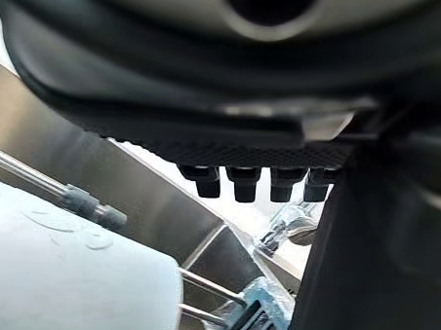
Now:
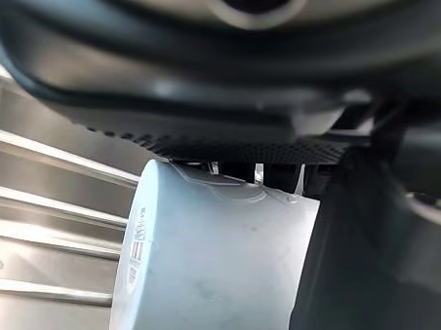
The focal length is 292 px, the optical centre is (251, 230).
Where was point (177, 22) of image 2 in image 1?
on the gripper
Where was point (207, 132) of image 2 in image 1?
on the gripper
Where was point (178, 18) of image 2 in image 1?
on the gripper
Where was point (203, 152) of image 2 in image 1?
on the gripper
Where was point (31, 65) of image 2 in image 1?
moved
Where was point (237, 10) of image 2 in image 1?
moved
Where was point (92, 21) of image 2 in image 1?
moved
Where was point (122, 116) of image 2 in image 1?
on the gripper
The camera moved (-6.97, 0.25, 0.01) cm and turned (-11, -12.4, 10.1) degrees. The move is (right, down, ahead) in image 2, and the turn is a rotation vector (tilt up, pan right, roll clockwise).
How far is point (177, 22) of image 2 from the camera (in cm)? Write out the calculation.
Same point in image 1: it moves with the camera, so can't triangulate
Depth ≈ 4.1 cm
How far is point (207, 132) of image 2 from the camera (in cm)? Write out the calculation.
Same point in image 1: it moves with the camera, so can't triangulate
Depth ≈ 6.0 cm
